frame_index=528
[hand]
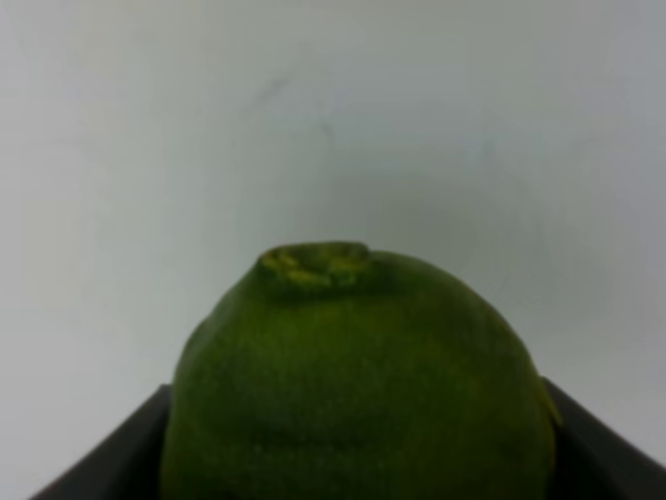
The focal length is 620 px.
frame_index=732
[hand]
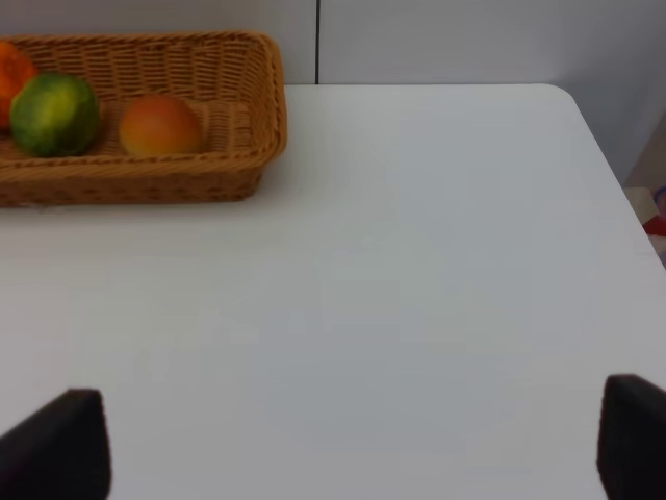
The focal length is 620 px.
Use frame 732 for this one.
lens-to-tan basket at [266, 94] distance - 0.560 m
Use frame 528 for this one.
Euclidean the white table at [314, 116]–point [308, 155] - 0.011 m
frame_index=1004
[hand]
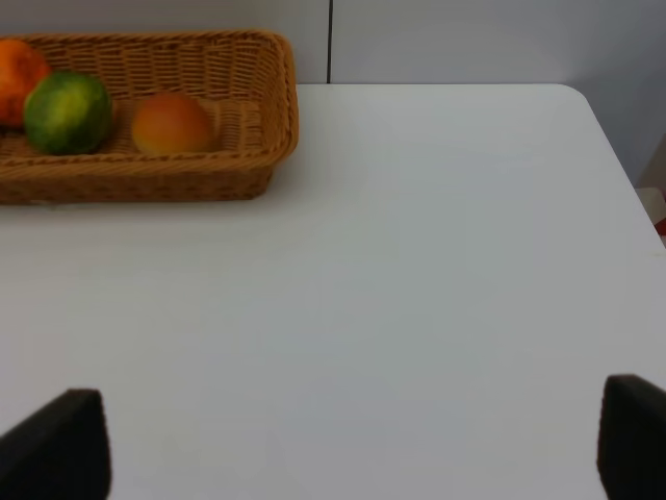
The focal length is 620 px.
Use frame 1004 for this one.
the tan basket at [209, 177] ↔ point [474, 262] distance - 0.220 m
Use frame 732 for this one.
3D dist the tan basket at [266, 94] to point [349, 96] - 0.118 m
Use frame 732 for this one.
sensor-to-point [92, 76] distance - 0.601 m
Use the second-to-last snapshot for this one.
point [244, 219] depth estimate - 0.524 m
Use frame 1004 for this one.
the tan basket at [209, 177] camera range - 0.504 m
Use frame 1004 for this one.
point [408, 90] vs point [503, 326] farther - Point [408, 90]
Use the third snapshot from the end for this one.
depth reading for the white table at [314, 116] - 0.176 m
